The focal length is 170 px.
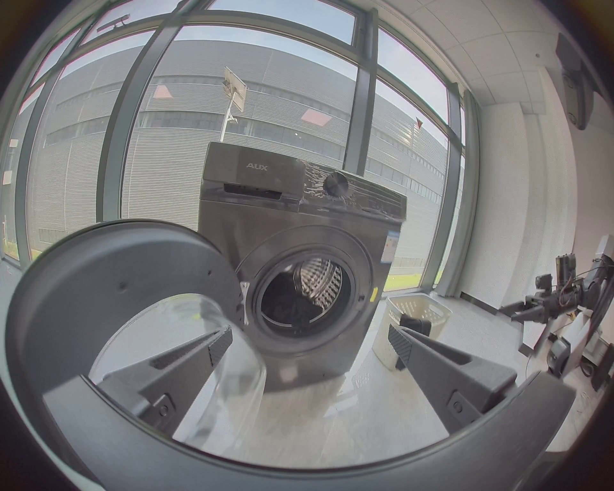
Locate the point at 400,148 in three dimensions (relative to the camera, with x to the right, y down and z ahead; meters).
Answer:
(0.830, -0.851, 1.224)

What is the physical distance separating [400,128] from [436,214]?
1.09m

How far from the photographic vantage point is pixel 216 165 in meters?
0.29

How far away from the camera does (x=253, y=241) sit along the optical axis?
35.9cm

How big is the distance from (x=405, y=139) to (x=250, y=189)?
1.60 m

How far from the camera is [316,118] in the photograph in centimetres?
96.9

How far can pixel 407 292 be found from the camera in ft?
5.64

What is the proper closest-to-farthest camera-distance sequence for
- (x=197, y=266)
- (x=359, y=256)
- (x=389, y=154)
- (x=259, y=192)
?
(x=197, y=266), (x=259, y=192), (x=359, y=256), (x=389, y=154)

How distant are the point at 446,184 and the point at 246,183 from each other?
227.3cm

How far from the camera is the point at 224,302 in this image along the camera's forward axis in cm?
26.5

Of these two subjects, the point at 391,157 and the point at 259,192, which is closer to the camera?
the point at 259,192

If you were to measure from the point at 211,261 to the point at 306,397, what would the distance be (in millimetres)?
708

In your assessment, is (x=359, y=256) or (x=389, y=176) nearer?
(x=359, y=256)

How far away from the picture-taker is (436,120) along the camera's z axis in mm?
1247

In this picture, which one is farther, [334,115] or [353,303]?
[334,115]

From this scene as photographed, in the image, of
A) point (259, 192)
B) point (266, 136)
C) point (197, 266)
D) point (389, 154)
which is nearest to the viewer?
point (197, 266)

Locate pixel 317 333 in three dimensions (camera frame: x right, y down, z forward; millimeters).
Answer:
(39, 305, 527)

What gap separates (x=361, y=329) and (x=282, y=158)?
2.108 feet

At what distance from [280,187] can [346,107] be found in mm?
1185

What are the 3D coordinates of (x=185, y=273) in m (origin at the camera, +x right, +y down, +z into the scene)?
(-0.140, 0.033, 0.165)

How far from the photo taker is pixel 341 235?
442mm

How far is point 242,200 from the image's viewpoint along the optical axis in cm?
32.7

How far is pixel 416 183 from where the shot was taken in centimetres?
140.0
